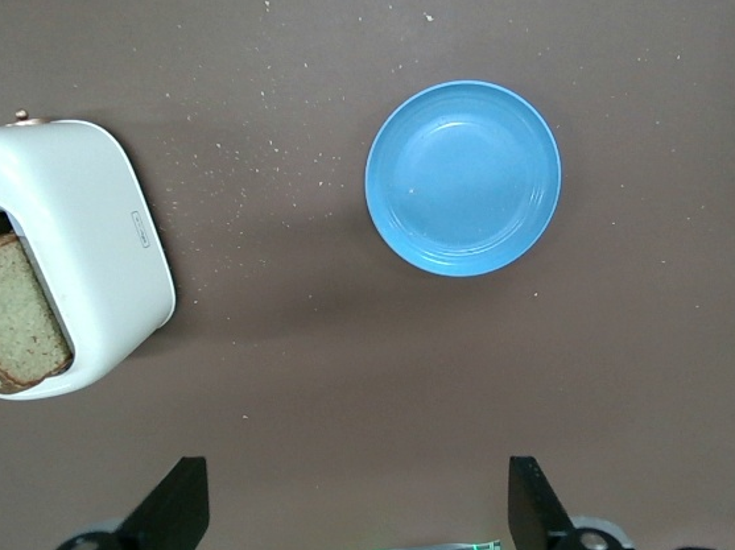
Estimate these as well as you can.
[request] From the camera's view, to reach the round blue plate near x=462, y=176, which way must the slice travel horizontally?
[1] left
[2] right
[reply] 2
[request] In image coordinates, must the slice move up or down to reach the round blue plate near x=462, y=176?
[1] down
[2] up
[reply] 2
